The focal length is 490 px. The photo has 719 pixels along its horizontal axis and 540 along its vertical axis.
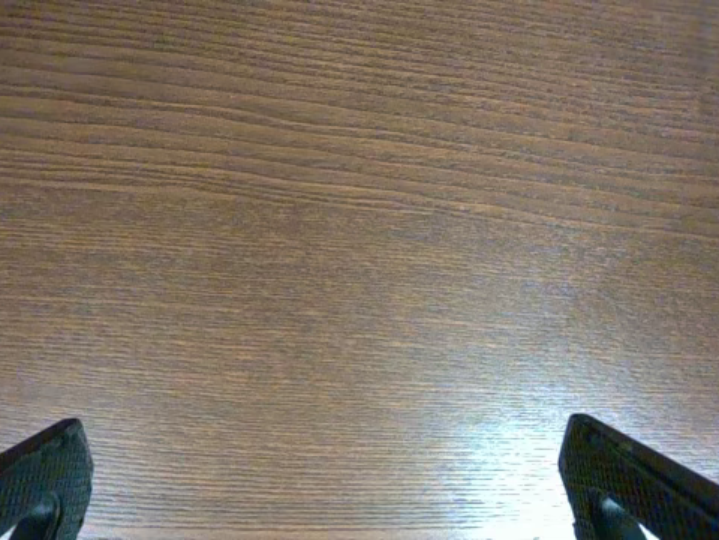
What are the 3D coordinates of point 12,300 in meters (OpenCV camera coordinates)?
(-0.137, 0.012, 0.182)

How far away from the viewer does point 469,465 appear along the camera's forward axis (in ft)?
0.724

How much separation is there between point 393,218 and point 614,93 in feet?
0.346

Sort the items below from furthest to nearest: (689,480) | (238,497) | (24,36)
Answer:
(238,497), (24,36), (689,480)

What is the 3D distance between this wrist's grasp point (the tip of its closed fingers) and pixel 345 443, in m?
0.123

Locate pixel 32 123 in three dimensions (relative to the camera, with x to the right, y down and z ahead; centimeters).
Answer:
(-12.3, -5.5, 17.4)

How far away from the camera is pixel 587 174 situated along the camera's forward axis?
0.209 m

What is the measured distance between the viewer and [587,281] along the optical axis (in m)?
0.216

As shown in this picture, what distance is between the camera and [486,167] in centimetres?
20.2

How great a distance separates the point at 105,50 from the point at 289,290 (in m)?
0.114

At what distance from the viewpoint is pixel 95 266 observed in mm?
185

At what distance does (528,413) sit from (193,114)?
18.9 centimetres

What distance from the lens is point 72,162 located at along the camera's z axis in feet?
0.584

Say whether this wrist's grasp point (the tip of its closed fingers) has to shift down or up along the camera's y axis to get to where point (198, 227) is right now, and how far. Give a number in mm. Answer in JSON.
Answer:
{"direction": "up", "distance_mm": 51}

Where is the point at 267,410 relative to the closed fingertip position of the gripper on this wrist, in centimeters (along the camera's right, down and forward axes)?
(-3.2, 2.5, 10.8)

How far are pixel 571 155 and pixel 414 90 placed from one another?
72mm

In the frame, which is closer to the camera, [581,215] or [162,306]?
[162,306]

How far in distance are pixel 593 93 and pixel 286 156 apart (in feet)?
0.422

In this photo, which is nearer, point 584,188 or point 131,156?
point 131,156

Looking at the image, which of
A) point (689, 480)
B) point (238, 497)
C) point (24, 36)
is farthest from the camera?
point (238, 497)

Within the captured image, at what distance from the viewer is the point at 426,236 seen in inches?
7.98

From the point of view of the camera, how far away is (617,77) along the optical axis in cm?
20.5

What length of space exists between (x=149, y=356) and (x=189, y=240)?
50 mm

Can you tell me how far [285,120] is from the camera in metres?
0.188

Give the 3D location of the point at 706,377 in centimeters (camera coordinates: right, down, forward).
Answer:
(15.9, 4.9, 23.2)

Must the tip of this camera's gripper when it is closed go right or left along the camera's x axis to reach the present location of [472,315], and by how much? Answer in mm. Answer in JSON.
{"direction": "right", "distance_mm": 55}
